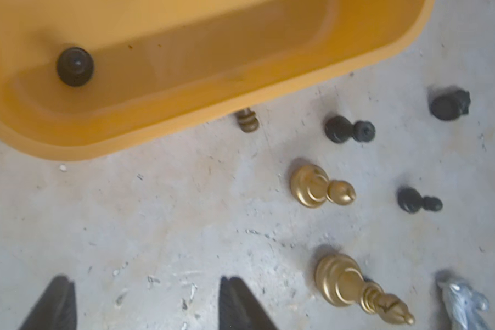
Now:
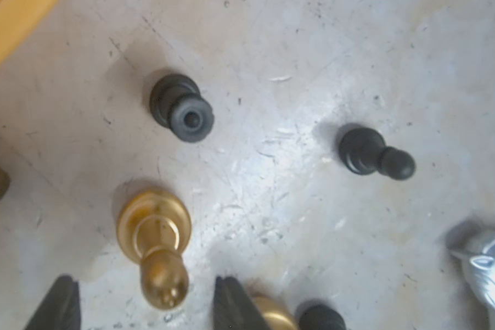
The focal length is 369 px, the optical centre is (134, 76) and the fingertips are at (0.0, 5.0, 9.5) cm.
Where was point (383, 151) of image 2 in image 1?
[425, 198]
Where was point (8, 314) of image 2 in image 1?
[217, 198]
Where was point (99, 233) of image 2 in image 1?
[278, 178]
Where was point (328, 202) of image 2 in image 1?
[387, 222]
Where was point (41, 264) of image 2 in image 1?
[245, 179]
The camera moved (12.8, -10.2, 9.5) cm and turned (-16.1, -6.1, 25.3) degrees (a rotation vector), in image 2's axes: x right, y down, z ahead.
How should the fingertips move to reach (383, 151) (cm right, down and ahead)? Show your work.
Match in image 1: (425, 198)
Lens distortion: small
Without the rotation = (425, 198) rotated by (16.1, 6.1, -25.3) degrees = (497, -56)
Parallax in y = -56 − 151 = -207 px
Pixels from centre = -56 − 76 = -132 px
Depth = (focal length × move down − pixels from centre × move ahead) / parallax = (369 × (-10.2) − (-132) × 9.5) / (-207) = (-3763.8 − (-1254)) / (-207) = -2509.8 / (-207) = 12.1 cm
Right of the camera ≈ 8.2 cm
Down from the camera ≈ 2.3 cm
Offset = (right, down, depth) − fingertips = (8.2, 2.3, 12.1) − (0.0, 5.0, 9.5) = (8.2, -2.7, 2.6) cm
Between the fingers? no
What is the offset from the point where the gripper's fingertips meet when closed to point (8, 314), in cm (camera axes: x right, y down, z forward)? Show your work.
Match in image 1: (217, 198)
Lens distortion: small
Without the rotation = (217, 198) rotated by (16.1, 6.1, -25.3) degrees = (277, 41)
Parallax in y = 41 − 314 = -273 px
Pixels from centre = 41 − 76 = -35 px
Depth = (focal length × move down − pixels from centre × move ahead) / parallax = (369 × (-10.2) − (-35) × 9.5) / (-273) = (-3763.8 − (-332.5)) / (-273) = -3431.3 / (-273) = 12.6 cm
Right of the camera ≈ -4.3 cm
Down from the camera ≈ 7.6 cm
Offset = (right, down, depth) − fingertips = (-4.3, 7.6, 12.6) − (0.0, 5.0, 9.5) = (-4.3, 2.6, 3.1) cm
Between the fingers? no
